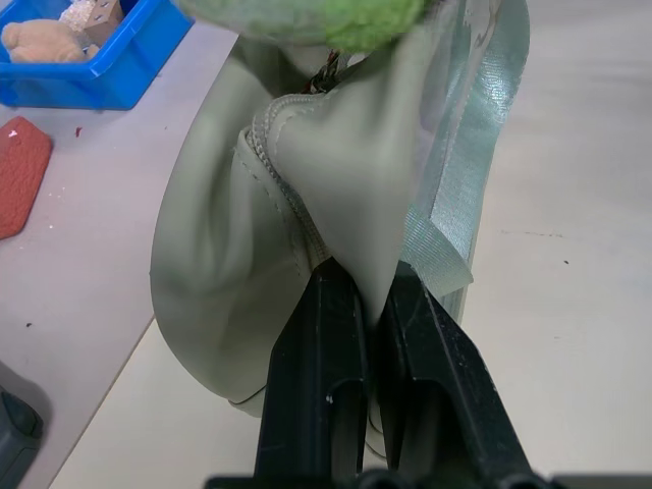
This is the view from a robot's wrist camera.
| z offset pixel [93, 119] from pixel [28, 348] | 13 cm |
| front-most of pixel [261, 232], pixel [102, 369] | Pixel [261, 232] |
| pixel [85, 23] depth | 46 cm |
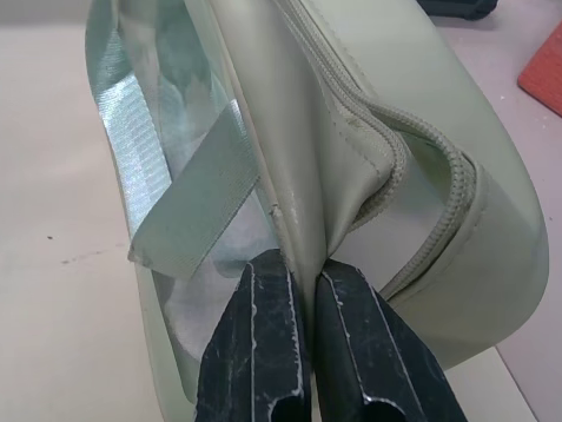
| z offset pixel [187, 137] from pixel [364, 301] | 10 cm |
| front-most of pixel [252, 328], pixel [110, 378] | Pixel [252, 328] |
| pixel [84, 205] depth | 25 cm |
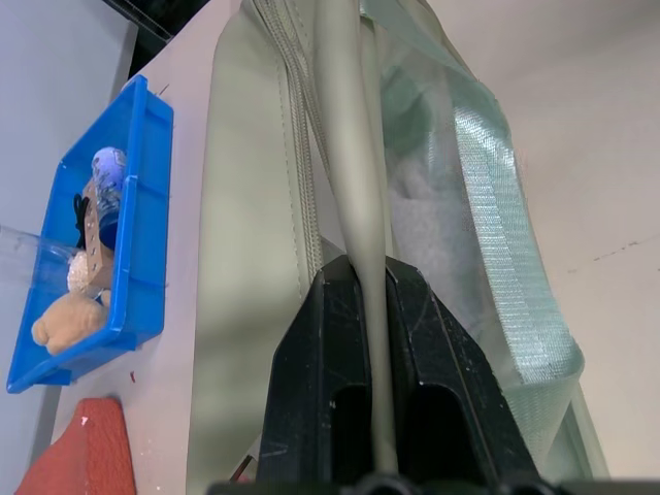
| front-most of pixel [199, 335], pixel [604, 136] | Pixel [199, 335] |
| pixel [281, 257] depth | 11 cm |
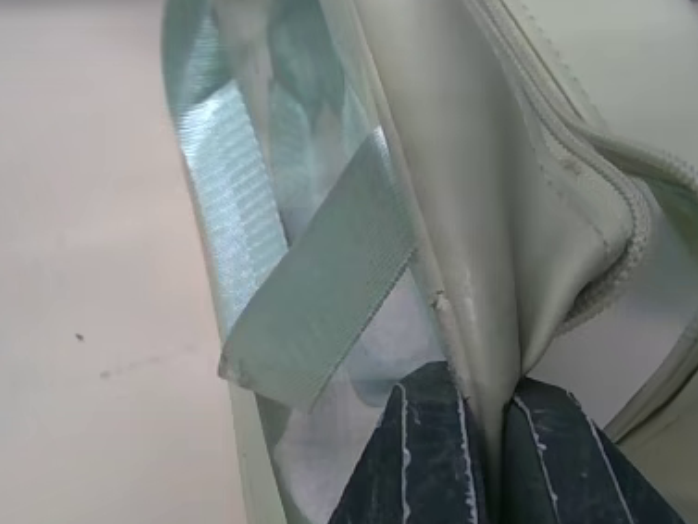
| front-most of pixel [295, 371], pixel [221, 137] | Pixel [295, 371] |
| pixel [180, 458] depth | 23 cm |
